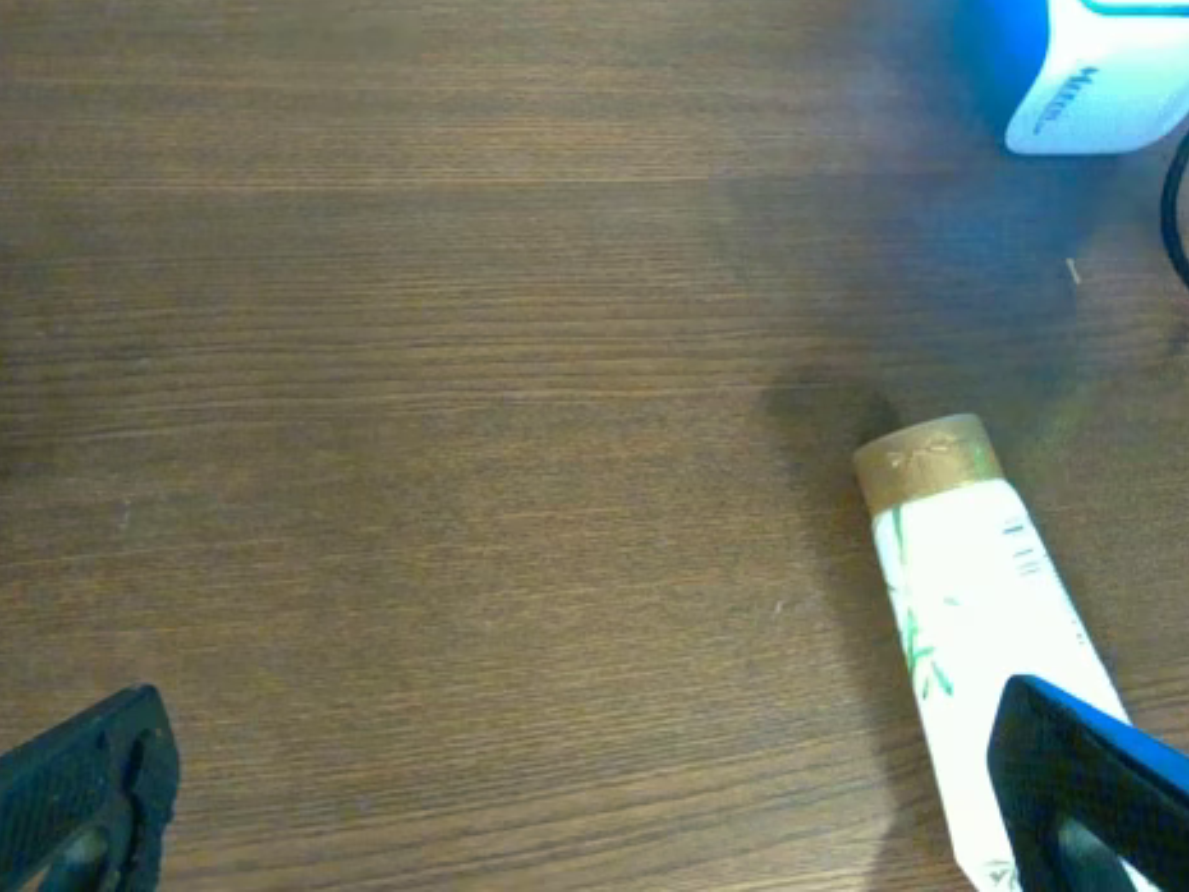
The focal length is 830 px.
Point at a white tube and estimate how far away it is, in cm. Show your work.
Pixel: (985, 614)
Opposite edges: (910, 671), (1081, 627)
Size in pixels = √((1081 − 910)² + (671 − 627)²) = 177 px
Real size ≈ 6.0 cm
Depth = focal length × real size / size in pixels = 830 × 6.0 / 177 = 28.1 cm
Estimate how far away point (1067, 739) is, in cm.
8.2
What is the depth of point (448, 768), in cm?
28.1
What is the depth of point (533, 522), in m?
0.32
